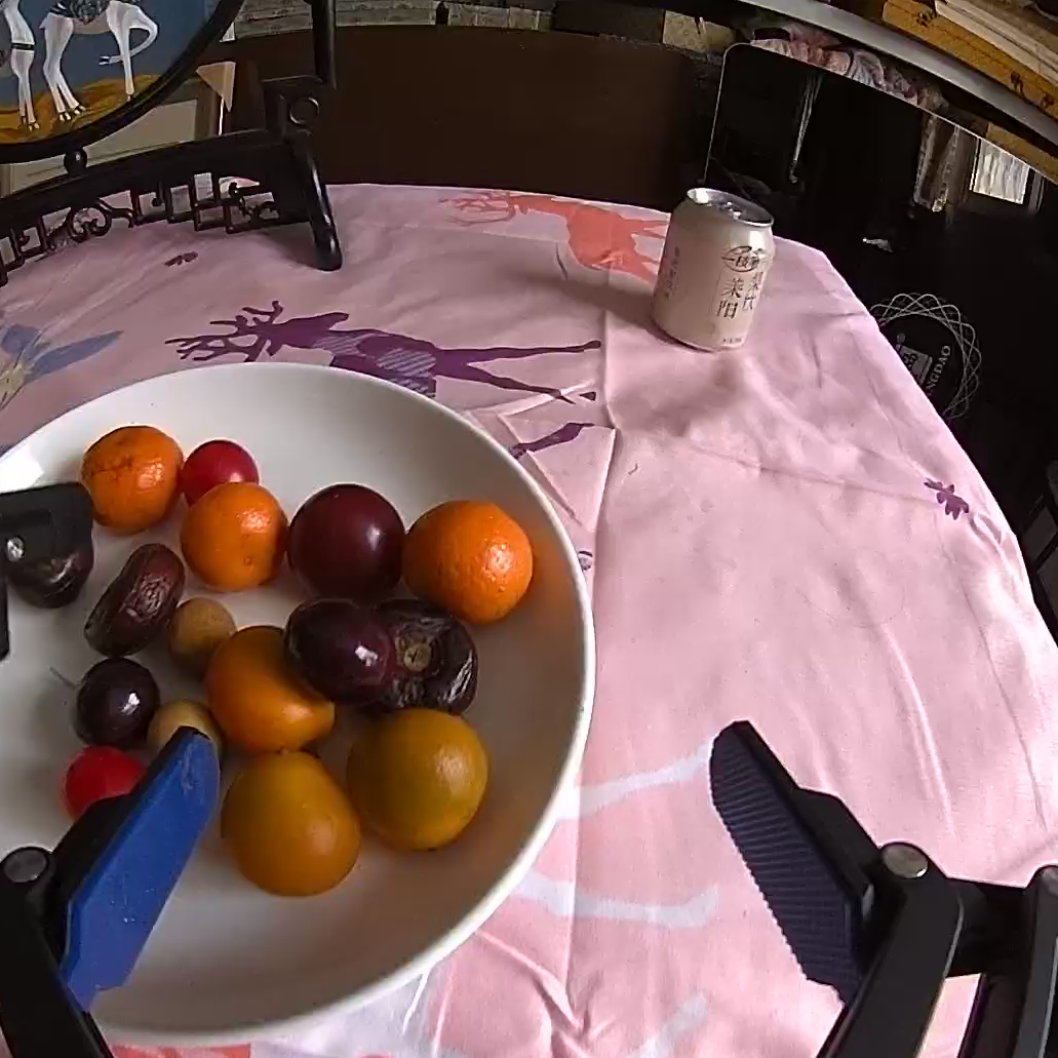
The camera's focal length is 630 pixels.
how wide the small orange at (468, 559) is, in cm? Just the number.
4
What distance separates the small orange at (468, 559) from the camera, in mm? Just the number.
188
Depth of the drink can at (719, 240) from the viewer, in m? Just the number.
0.30
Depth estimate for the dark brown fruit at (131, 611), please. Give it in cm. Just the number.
17
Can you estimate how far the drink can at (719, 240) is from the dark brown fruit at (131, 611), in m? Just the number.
0.33
